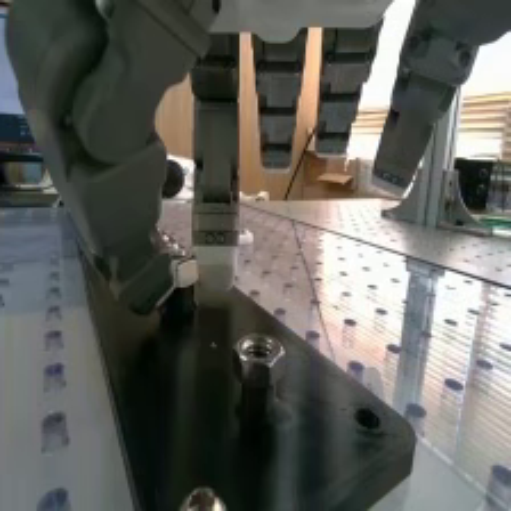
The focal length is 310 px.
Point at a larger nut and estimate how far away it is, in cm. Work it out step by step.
Position in the image: (258, 361)
Endpoints: (236, 360), (284, 360)
Span in the image = 284 - 236 = 48 px
Actual span ~ 1.3 cm
Depth = focal length * actual span / span in the image = 310 * 1.3 / 48 = 8.4 cm
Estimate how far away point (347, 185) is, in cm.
306.7
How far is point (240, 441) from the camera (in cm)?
7.8
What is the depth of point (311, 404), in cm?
9.1
